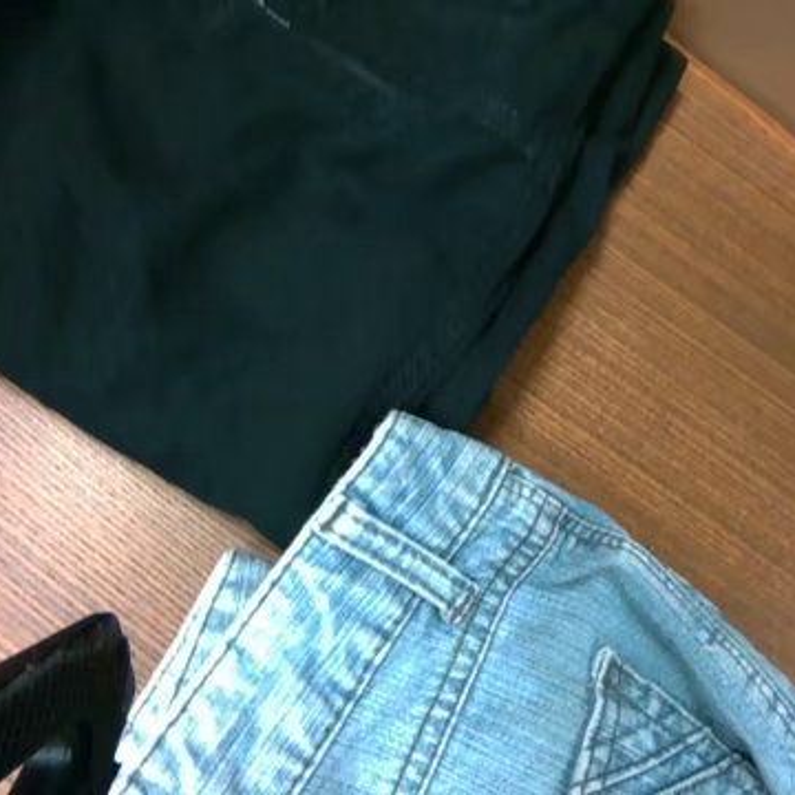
The separation between the fingertips and the denim near (581, 698) measures 13.8 cm.
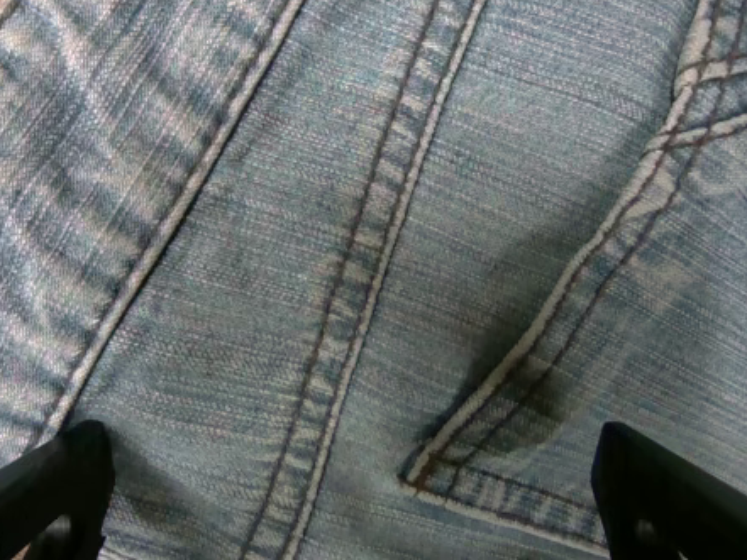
The separation between the fingertips and the denim near (358, 215) measures 5.2 cm.
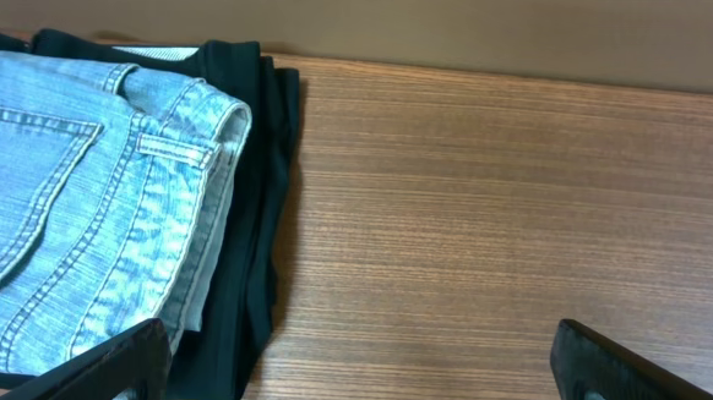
The separation between the fingertips and the denim near (108, 141) measures 24.6 cm.
